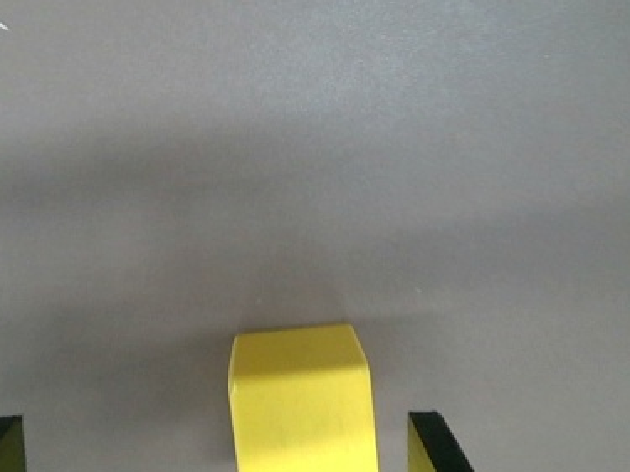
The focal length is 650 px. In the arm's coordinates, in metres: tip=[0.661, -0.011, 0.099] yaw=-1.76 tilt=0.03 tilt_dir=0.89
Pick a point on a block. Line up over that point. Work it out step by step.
Block: pixel (301, 419)
Where the gripper would land: (237, 307)
Error right in the image ≈ 0.025 m
Error up in the image ≈ -0.028 m
Image right, in the arm's axes = (cos(yaw), sin(yaw)) = (cos(-1.76), sin(-1.76)) = (-0.188, -0.982)
Image up, in the arm's axes = (-sin(yaw), cos(yaw)) = (0.982, -0.188)
Move = error right * image right + error up * image up = 0.025 * (-0.188, -0.982) + (-0.028) * (0.982, -0.188) = (-0.032, -0.019) m
New position = tip + move = (0.661, -0.011) + (-0.032, -0.019) = (0.629, -0.030) m
Distance to move = sqrt((-0.032)^2 + (-0.019)^2) = 0.037 m
Lined up to begin with (within 0.02 m)? 0.037 >= 0.02, so no
